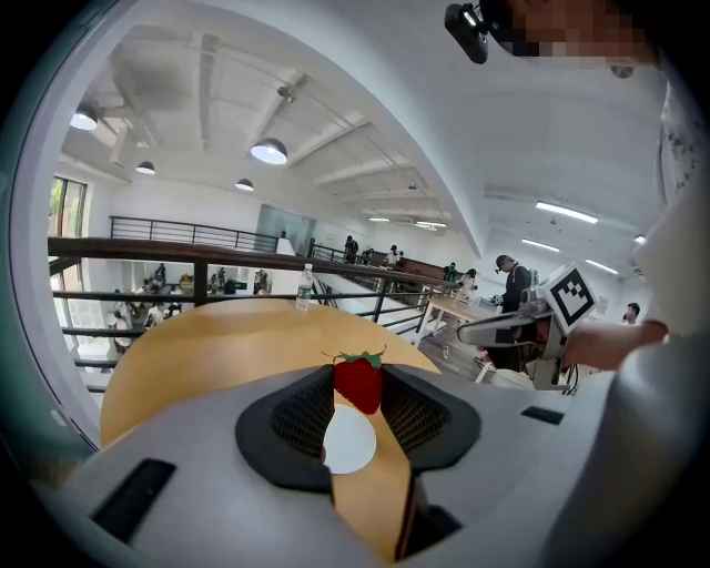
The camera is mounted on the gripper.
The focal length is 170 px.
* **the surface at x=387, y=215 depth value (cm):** 637
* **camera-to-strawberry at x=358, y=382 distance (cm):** 10
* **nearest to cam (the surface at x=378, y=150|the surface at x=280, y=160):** surface at x=280, y=160
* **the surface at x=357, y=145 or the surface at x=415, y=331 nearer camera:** surface at x=415, y=331
